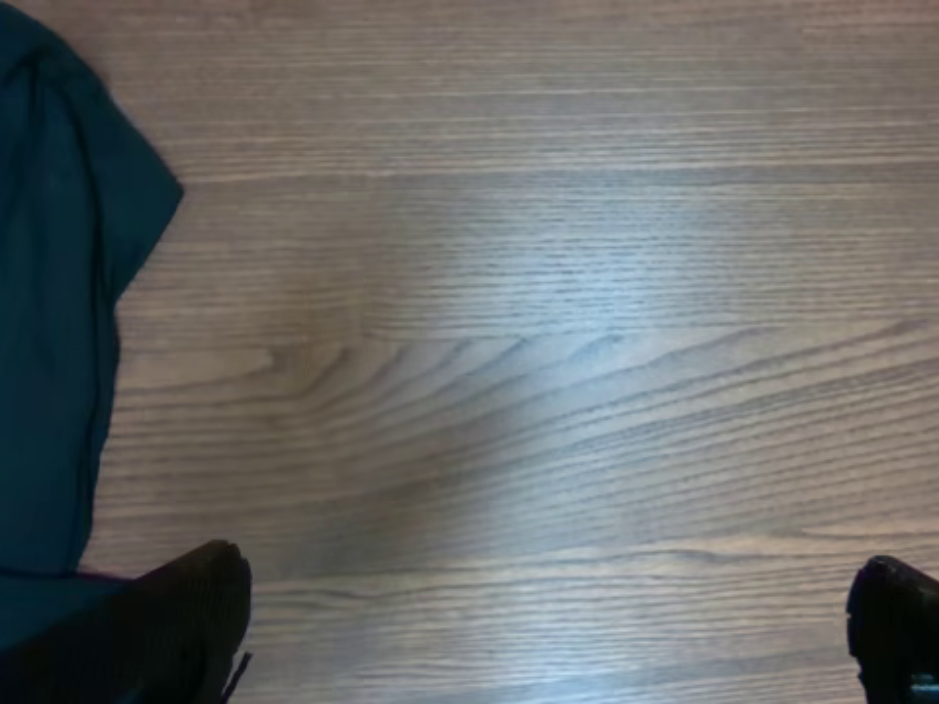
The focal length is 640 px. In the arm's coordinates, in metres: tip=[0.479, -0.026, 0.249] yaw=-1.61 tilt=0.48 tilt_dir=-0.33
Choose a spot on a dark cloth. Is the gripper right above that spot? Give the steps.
Dark cloth: at (53, 192)
Going straight down, the gripper lands at: (482, 418)
Error right in the image ≈ -0.201 m
Error up in the image ≈ 0.107 m
Image right, in the arm's axes = (cos(yaw), sin(yaw)) = (cos(-1.61), sin(-1.61)) = (-0.039, -0.999)
Image up, in the arm's axes = (-sin(yaw), cos(yaw)) = (0.999, -0.039)
Move = error right * image right + error up * image up = -0.201 * (-0.039, -0.999) + 0.107 * (0.999, -0.039) = (0.115, 0.197) m
Goal = tip + move = (0.479, -0.026) + (0.115, 0.197) = (0.594, 0.171) m
Distance to move = sqrt(0.115^2 + 0.197^2) = 0.228 m
Lined up (within 0.02 m)? 0.228 >= 0.02, so no
